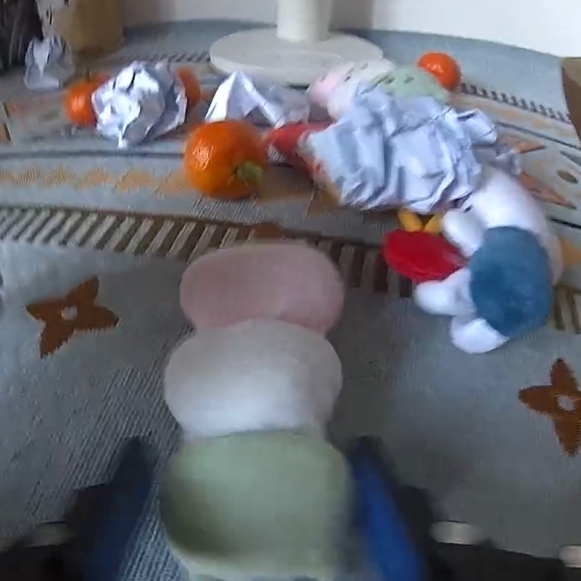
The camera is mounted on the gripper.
Tell me if the orange near [225, 157] would slide into a 6 cm opening without touching the sides. Answer: yes
Which is the more faraway one, the plush toy near [500, 297] or the orange near [225, 157]? Answer: the orange
